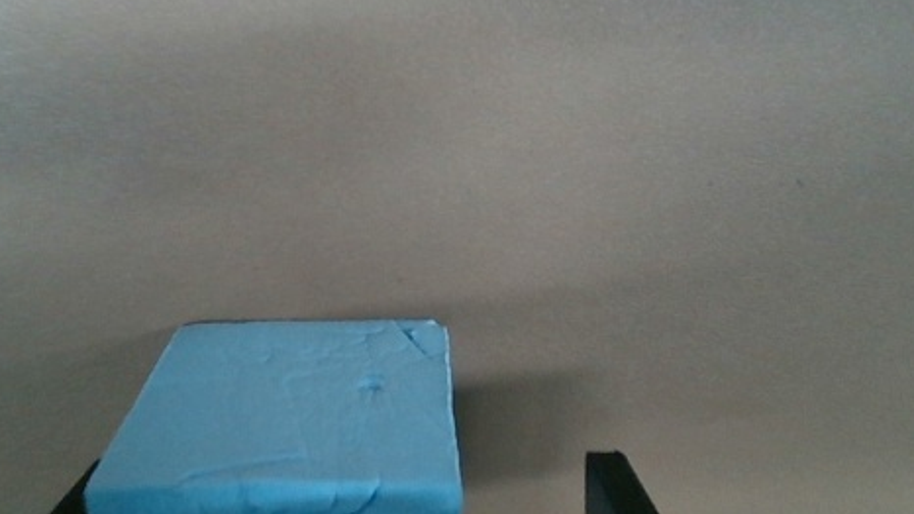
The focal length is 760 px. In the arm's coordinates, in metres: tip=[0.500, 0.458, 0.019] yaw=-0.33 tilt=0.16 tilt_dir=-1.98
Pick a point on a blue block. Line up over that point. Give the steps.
Blue block: at (275, 487)
Going straight down, the gripper lands at: (362, 467)
Offset right in the picture ≈ -0.011 m
Offset up in the picture ≈ 0.025 m (as if seen from straight overhead; perspective puts the point's pixel below the landing spot)
Picture right, in the arm's axes = (cos(yaw), sin(yaw)) = (cos(-0.33), sin(-0.33)) = (0.946, -0.324)
Picture up, in the arm's axes = (-sin(yaw), cos(yaw)) = (0.324, 0.946)
Move = offset right * picture right + offset up * picture up = -0.011 * (0.946, -0.324) + 0.025 * (0.324, 0.946) = (-0.002, 0.027) m
Goal = tip + move = (0.500, 0.458) + (-0.002, 0.027) = (0.498, 0.485) m
Length of the move = sqrt((-0.002)^2 + 0.027^2) = 0.027 m
Lined up before moving (within 0.02 m)? 0.027 >= 0.02, so no
